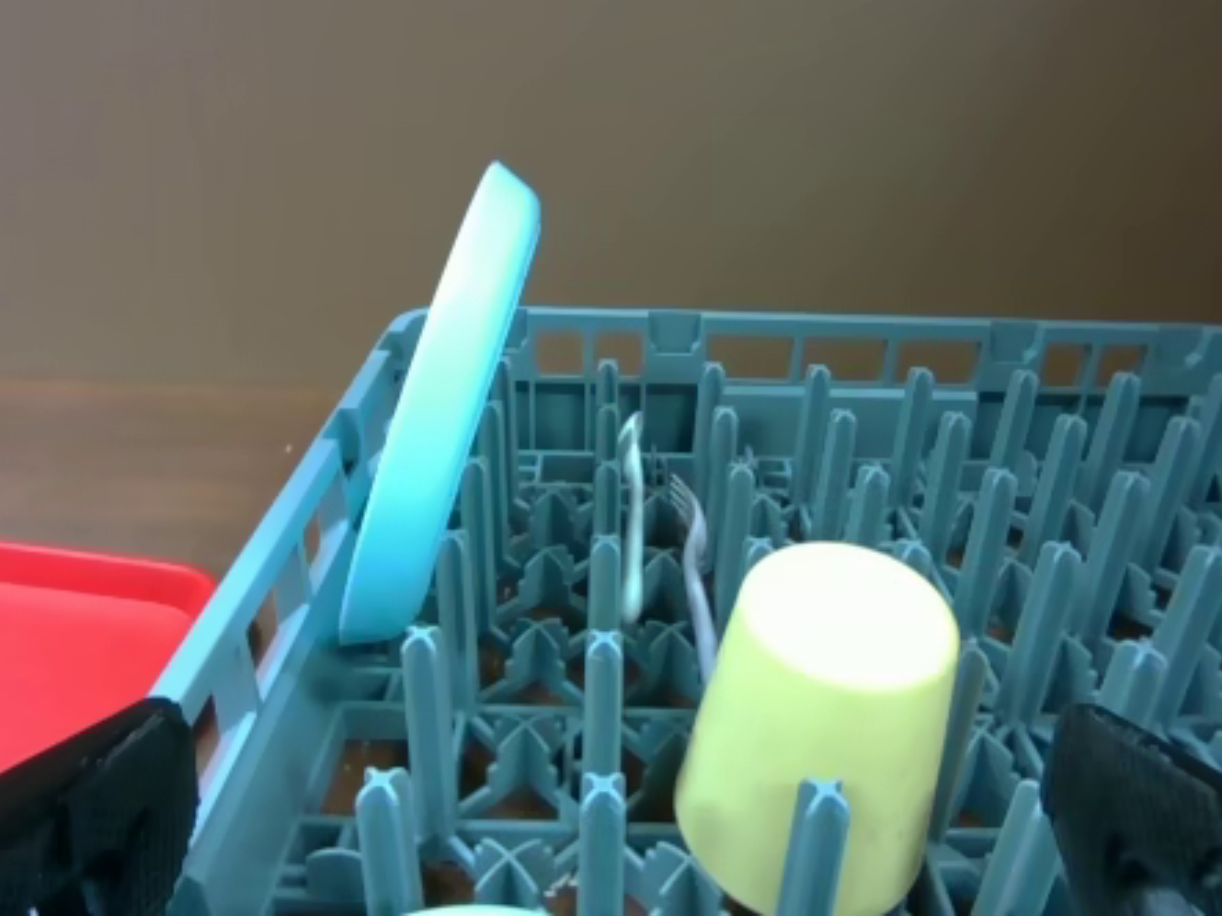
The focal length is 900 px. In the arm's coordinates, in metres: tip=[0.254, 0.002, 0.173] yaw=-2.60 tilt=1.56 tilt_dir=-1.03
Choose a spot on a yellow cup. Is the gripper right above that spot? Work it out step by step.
Yellow cup: at (828, 696)
Spot straight below the gripper: below the picture
Offset right in the picture ≈ 0.053 m
Offset up in the picture ≈ 0.095 m
Picture right, in the arm's axes = (cos(yaw), sin(yaw)) = (cos(-2.60), sin(-2.60)) = (-0.857, -0.516)
Picture up, in the arm's axes = (-sin(yaw), cos(yaw)) = (0.516, -0.857)
Move = offset right × picture right + offset up × picture up = 0.053 × (-0.857, -0.516) + 0.095 × (0.516, -0.857) = (0.004, -0.109) m
New position = tip + move = (0.254, 0.002) + (0.004, -0.109) = (0.258, -0.107) m
Distance to move = √(0.004² + (-0.109)²) = 0.109 m
Lined up (within 0.02 m)? 0.109 ≥ 0.02, so no
